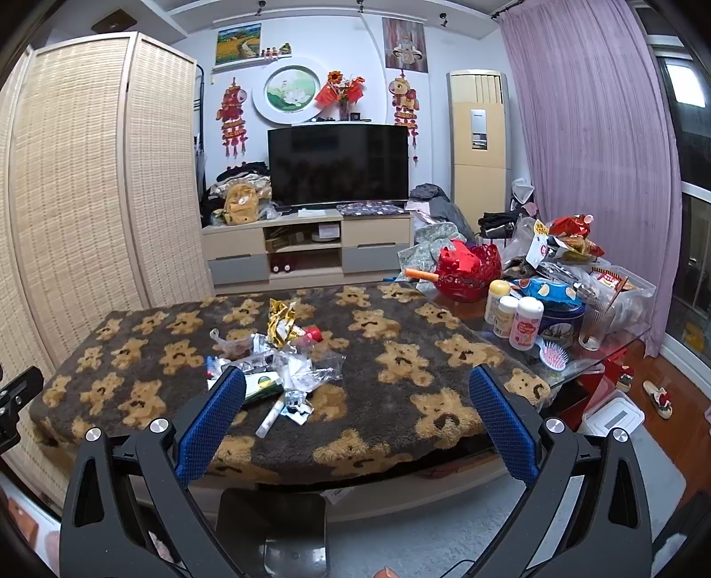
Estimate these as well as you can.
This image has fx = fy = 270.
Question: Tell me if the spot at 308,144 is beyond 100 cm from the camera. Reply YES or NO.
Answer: YES

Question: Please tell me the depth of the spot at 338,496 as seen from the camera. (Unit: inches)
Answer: Around 19.1 in

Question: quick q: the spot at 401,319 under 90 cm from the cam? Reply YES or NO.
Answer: YES

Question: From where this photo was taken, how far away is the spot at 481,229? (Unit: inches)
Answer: Around 70.6 in

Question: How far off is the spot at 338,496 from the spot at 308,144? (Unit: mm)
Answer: Around 2092 mm

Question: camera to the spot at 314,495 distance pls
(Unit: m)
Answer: Around 0.381 m

